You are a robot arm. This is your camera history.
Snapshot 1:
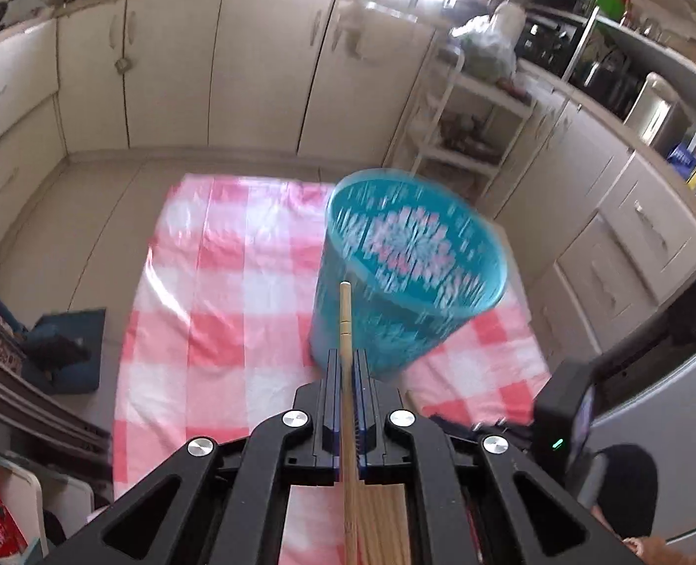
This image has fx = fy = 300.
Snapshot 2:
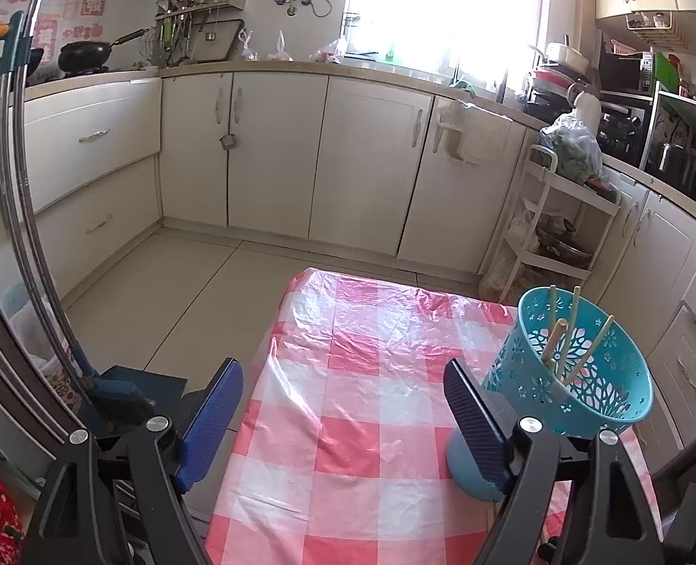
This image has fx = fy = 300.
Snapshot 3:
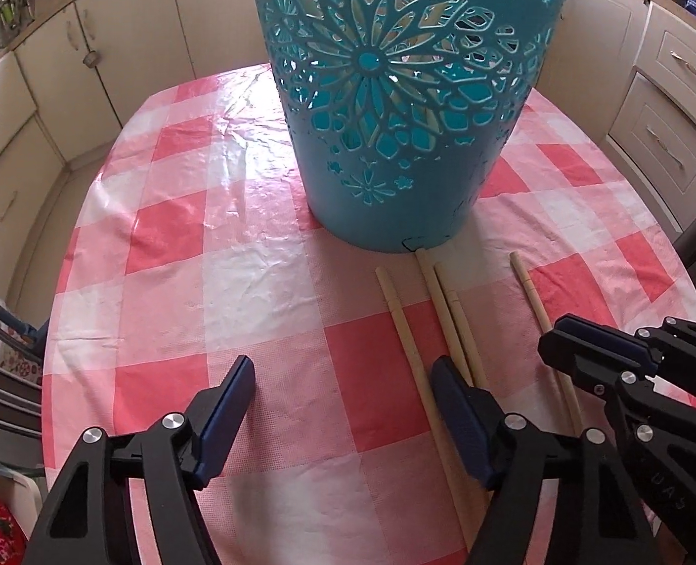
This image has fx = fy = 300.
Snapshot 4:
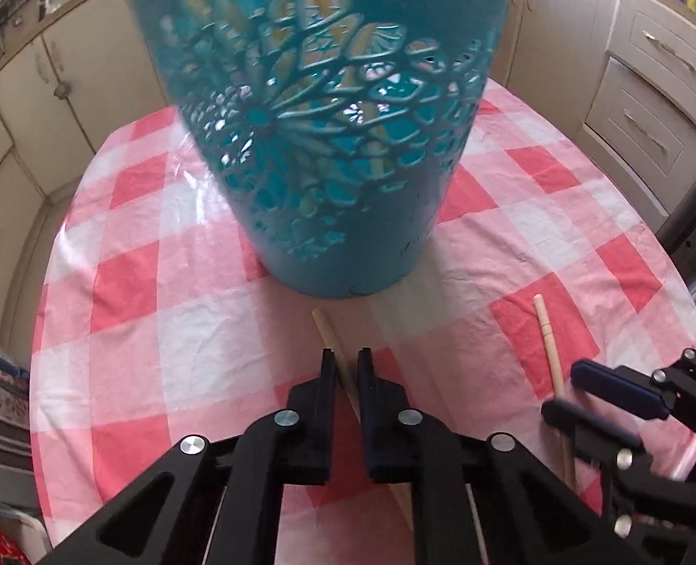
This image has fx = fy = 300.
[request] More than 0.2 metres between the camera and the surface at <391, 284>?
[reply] No.
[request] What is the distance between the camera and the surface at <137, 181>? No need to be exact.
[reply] 0.20 metres.
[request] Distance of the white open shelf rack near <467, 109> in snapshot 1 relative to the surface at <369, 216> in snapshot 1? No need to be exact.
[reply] 1.09 metres.
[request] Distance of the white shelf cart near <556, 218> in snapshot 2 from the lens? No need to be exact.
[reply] 0.96 metres.
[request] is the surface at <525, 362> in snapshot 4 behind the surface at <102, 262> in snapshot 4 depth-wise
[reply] No.
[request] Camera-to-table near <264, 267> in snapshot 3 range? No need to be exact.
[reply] 0.15 metres.
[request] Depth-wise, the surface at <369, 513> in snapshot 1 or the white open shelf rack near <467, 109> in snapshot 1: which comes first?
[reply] The surface at <369, 513> in snapshot 1.
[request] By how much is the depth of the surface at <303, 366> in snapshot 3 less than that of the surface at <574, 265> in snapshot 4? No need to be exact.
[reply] 0.03 metres.
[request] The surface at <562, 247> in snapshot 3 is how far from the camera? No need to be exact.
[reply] 0.16 metres.
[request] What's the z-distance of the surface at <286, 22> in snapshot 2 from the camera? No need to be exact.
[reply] 1.12 metres.
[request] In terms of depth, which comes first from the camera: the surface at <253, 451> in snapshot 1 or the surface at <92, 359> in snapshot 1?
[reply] The surface at <253, 451> in snapshot 1.
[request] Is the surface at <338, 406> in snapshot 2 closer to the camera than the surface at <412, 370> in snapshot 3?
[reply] No.
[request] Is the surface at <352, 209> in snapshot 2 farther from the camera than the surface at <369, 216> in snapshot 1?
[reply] Yes.
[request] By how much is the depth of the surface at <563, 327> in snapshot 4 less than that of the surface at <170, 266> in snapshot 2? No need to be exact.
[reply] 0.93 metres.
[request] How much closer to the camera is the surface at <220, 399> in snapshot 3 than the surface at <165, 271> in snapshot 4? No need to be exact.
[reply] 0.07 metres.
